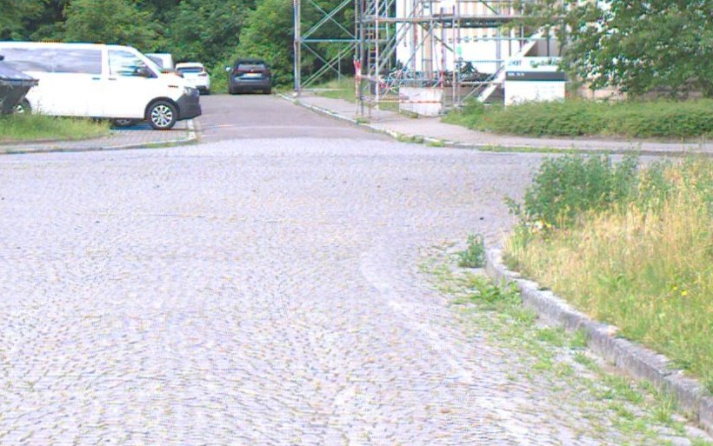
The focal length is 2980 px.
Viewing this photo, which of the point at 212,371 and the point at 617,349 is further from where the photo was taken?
the point at 617,349

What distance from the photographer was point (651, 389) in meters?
15.3

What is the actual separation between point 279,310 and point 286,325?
1.16 m

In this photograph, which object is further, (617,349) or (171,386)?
(617,349)

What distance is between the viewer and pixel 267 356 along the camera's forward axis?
52.2ft

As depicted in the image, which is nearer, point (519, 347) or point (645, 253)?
point (519, 347)

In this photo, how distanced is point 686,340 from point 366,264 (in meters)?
8.35

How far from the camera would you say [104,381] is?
47.8 feet

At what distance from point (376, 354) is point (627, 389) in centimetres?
156

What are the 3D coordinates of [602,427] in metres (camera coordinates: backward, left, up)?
(-13.52, -1.10, -0.91)

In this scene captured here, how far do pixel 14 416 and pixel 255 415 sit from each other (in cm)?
108

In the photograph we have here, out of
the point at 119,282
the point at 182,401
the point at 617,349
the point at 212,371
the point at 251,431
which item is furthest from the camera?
the point at 119,282

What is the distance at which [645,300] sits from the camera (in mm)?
17883

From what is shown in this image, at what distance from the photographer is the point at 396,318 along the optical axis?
18.8m

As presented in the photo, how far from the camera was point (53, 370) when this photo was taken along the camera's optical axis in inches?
590

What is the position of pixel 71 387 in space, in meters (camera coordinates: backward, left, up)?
(-14.44, 1.38, -0.79)

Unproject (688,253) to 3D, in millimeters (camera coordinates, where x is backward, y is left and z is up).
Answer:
(-19156, -2113, -188)

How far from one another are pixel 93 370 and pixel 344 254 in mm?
9899

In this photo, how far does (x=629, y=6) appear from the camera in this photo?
57.1 m

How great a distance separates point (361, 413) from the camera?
13538 millimetres

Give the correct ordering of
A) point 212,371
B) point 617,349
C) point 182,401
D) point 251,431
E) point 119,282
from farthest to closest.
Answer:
point 119,282, point 617,349, point 212,371, point 182,401, point 251,431

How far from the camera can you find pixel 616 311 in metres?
18.2

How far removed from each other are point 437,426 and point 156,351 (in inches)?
126
